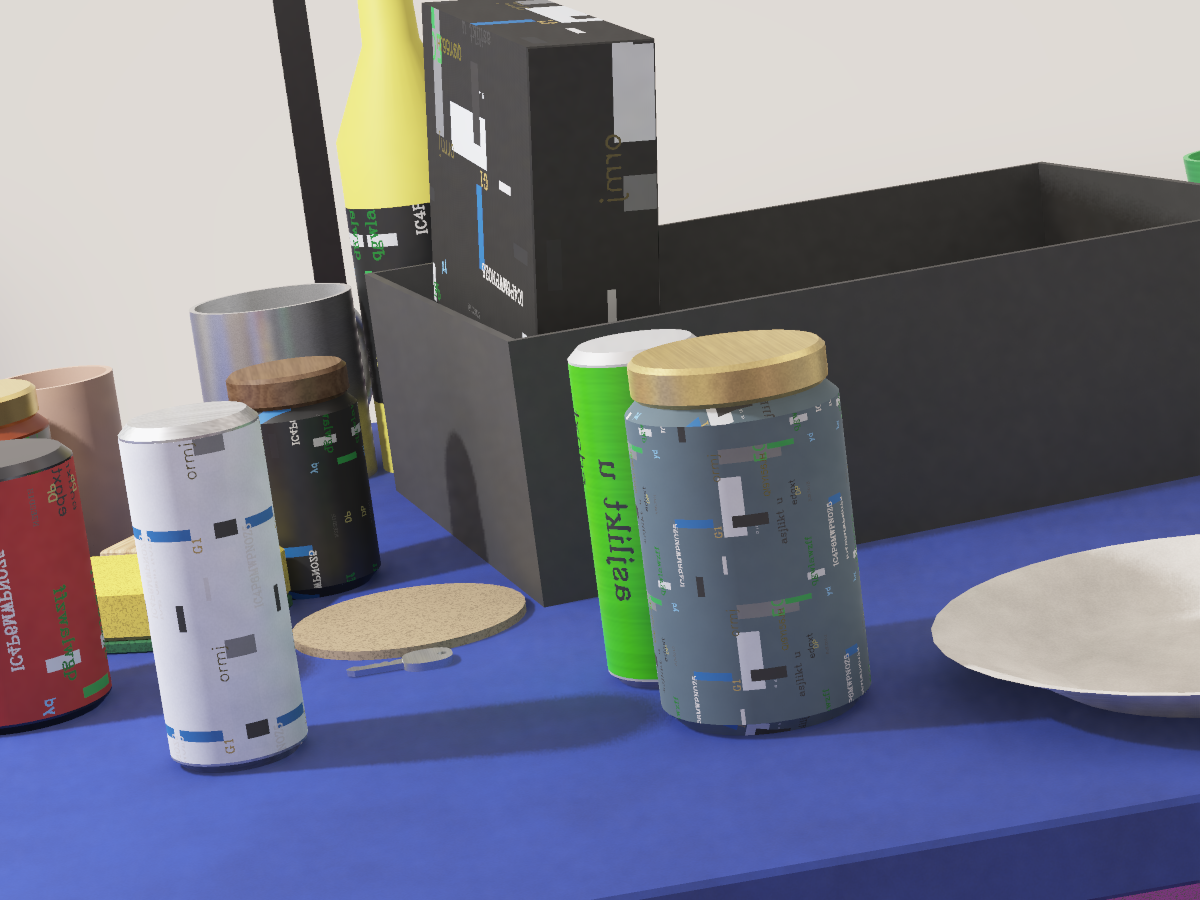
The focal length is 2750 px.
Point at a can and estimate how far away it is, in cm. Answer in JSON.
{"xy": [213, 585], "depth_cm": 101.8}
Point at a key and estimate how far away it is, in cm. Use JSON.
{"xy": [409, 662], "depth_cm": 114.2}
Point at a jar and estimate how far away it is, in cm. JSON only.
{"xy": [314, 471], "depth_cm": 126.8}
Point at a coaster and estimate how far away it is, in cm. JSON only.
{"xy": [409, 621], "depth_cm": 120.5}
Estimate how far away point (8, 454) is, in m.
1.133
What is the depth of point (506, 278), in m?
1.307
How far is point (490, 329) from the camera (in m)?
1.230
